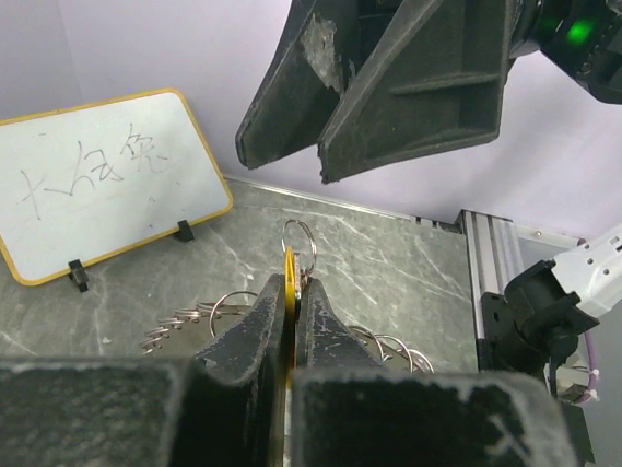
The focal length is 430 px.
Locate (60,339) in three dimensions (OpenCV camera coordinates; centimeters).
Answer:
(-29.1, 12.3, 49.7)

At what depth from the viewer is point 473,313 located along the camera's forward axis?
0.605 meters

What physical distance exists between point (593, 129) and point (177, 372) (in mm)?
753

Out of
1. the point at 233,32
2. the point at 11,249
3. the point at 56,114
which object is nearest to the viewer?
the point at 11,249

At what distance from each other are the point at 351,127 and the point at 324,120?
59 mm

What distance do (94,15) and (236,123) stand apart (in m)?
0.265

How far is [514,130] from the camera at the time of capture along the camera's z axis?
65.4cm

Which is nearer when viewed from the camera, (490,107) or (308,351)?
(308,351)

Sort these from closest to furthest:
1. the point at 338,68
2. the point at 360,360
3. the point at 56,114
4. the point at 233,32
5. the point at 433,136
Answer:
1. the point at 360,360
2. the point at 433,136
3. the point at 338,68
4. the point at 56,114
5. the point at 233,32

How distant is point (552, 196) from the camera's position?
2.350 ft

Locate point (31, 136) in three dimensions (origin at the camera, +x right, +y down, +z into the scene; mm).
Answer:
(-363, -126, 555)

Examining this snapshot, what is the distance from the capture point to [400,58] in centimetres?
13.7

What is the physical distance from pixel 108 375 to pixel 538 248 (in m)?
0.804

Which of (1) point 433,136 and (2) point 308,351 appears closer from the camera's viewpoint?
(2) point 308,351

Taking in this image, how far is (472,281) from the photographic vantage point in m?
0.647

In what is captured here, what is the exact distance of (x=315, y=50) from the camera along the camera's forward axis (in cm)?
17.6

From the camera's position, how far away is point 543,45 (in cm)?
23.9

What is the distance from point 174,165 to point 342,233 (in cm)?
27.7

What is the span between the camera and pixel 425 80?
5.82 inches

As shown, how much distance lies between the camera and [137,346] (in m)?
0.503

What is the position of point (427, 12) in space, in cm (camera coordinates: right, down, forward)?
(3.7, -6.9, 13.3)

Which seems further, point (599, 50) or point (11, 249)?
point (11, 249)

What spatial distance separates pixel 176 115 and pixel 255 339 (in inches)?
24.88
